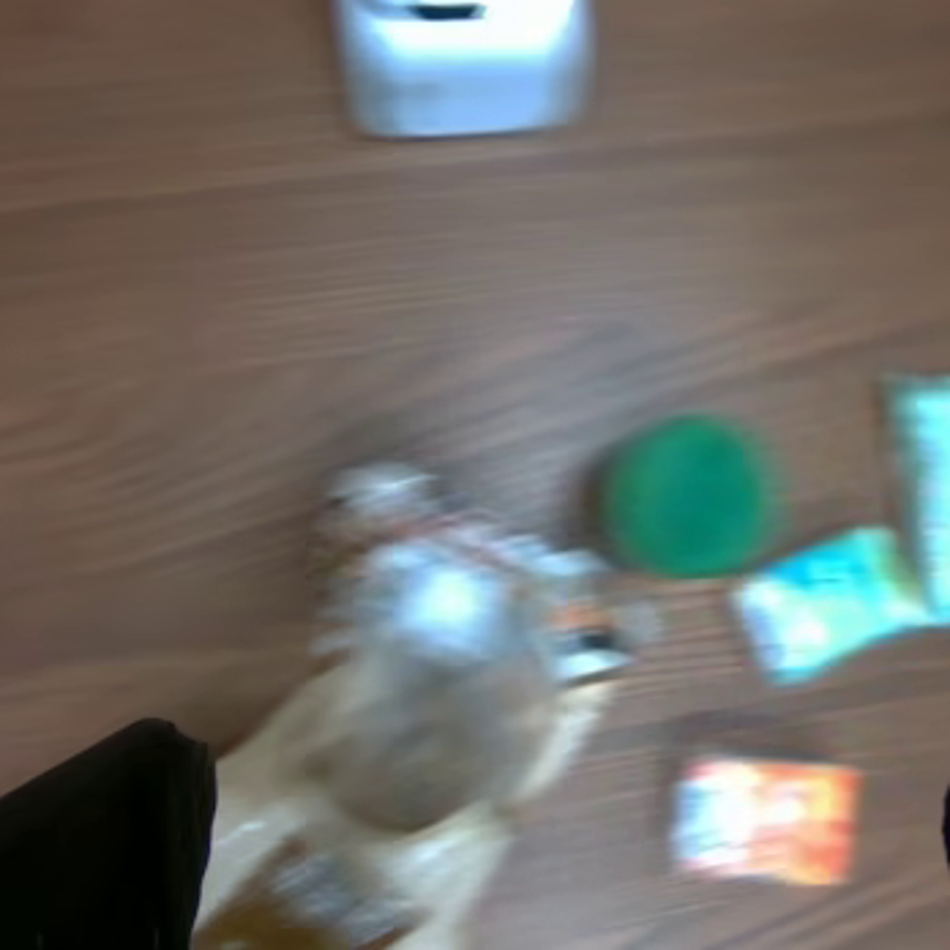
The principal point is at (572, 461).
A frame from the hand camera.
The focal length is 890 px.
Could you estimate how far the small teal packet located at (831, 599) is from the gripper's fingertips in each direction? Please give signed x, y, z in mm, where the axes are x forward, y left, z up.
315, -121, -30

